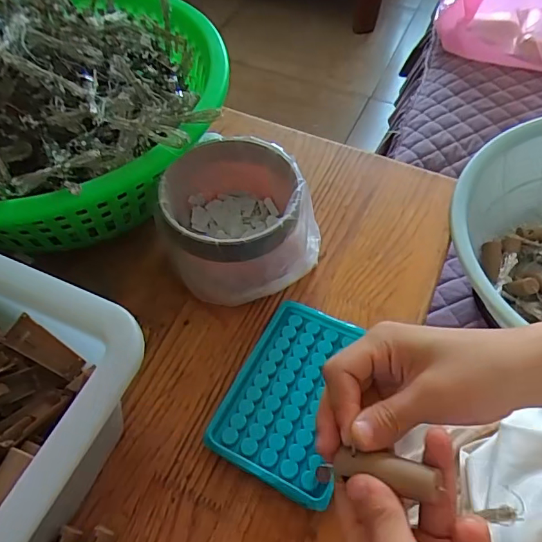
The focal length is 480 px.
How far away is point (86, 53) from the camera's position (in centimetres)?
41.1

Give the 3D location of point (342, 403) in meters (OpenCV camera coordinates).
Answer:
(0.037, 0.068, 0.247)

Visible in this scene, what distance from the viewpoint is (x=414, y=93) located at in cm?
78.8

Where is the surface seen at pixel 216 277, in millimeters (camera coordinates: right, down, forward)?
(-43, 5, 383)

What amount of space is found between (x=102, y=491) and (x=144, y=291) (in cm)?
16.2

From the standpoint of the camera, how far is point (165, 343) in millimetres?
397

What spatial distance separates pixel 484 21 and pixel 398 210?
497mm

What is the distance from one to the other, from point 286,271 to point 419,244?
0.137 meters

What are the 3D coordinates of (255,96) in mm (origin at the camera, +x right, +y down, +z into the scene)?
(-43, -481, 1324)

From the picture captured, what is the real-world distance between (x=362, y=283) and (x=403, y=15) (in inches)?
65.48

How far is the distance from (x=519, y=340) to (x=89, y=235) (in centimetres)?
32.9

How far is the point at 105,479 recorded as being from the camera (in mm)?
338

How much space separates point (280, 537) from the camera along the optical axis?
1.045 ft

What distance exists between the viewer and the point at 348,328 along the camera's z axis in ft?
1.255

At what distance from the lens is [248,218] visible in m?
0.444

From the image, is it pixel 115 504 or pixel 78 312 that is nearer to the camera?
pixel 78 312

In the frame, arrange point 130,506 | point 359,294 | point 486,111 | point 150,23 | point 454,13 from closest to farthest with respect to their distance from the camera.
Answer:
point 130,506 → point 359,294 → point 150,23 → point 486,111 → point 454,13

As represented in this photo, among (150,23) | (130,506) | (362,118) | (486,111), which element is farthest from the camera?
(362,118)

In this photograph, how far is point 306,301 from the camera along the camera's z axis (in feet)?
1.376

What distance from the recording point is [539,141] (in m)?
0.527

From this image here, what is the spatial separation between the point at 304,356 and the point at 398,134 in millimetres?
485

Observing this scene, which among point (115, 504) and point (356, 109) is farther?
point (356, 109)

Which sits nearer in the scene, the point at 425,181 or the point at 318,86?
the point at 425,181
